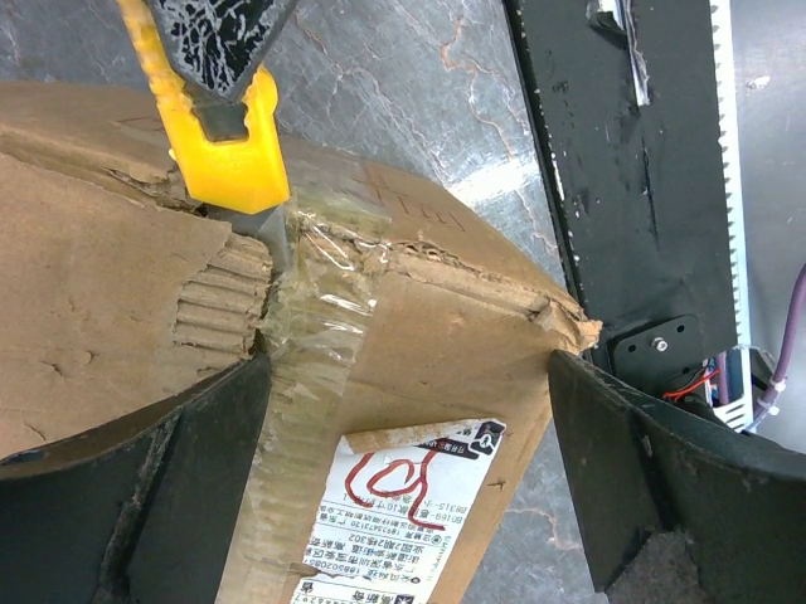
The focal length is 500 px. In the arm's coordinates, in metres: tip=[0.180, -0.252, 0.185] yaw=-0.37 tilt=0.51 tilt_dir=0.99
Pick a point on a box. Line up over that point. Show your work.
Box: at (412, 327)
Where the gripper would land: (405, 365)
Offset right in the picture ≈ 0.002 m
Offset up in the picture ≈ 0.014 m
Picture right, in the arm's axes = (cos(yaw), sin(yaw)) = (cos(-0.37), sin(-0.37)) = (0.932, -0.362)
Picture up, in the arm's axes = (-sin(yaw), cos(yaw)) = (0.362, 0.932)
Move = offset right × picture right + offset up × picture up = 0.002 × (0.932, -0.362) + 0.014 × (0.362, 0.932) = (0.007, 0.012) m
New position = tip + move = (0.180, -0.252) + (0.007, 0.012) = (0.187, -0.240) m
Distance to move = √(0.007² + 0.012²) = 0.014 m
Already lined up (within 0.02 m)? 0.014 < 0.02, so yes
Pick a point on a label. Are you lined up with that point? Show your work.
Label: at (393, 512)
Where the gripper would land: (405, 365)
Offset right in the picture ≈ -0.004 m
Offset up in the picture ≈ -0.055 m
Picture right, in the arm's axes = (cos(yaw), sin(yaw)) = (cos(-0.37), sin(-0.37)) = (0.932, -0.362)
Picture up, in the arm's axes = (-sin(yaw), cos(yaw)) = (0.362, 0.932)
Move = offset right × picture right + offset up × picture up = -0.004 × (0.932, -0.362) + (-0.055) × (0.362, 0.932) = (-0.024, -0.050) m
New position = tip + move = (0.180, -0.252) + (-0.024, -0.050) = (0.156, -0.302) m
Distance to move = √((-0.024)² + (-0.050)²) = 0.055 m
Lined up (within 0.02 m)? 0.055 ≥ 0.02, so no
